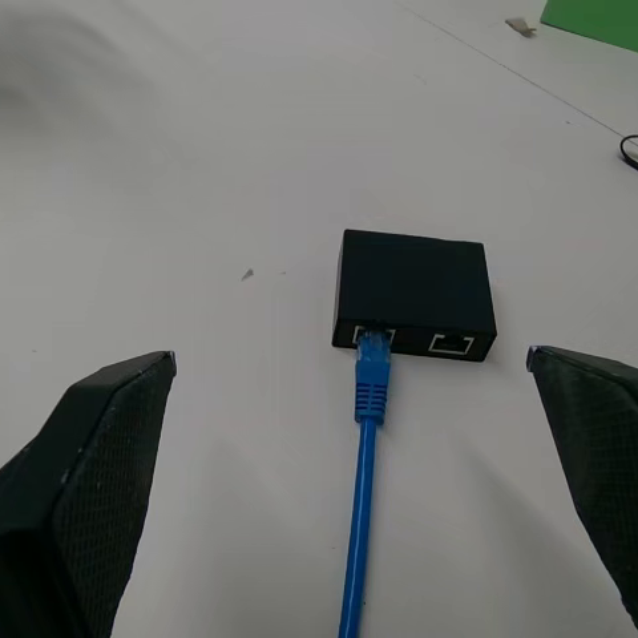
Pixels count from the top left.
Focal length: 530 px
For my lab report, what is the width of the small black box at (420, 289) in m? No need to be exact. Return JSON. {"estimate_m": 0.05}
